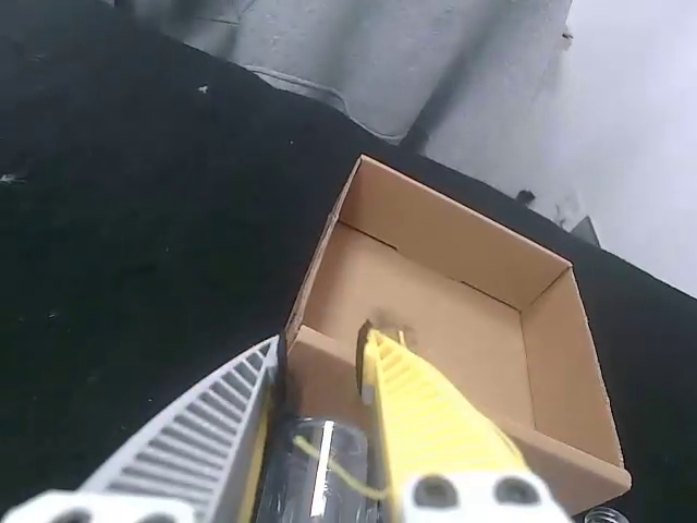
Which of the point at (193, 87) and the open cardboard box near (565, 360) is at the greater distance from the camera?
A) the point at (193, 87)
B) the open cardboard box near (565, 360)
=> A
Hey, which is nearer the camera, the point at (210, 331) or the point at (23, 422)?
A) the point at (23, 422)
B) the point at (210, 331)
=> A
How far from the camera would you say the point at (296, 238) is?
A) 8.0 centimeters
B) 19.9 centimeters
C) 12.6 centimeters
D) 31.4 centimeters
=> D
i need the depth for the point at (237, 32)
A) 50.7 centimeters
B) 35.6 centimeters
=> A
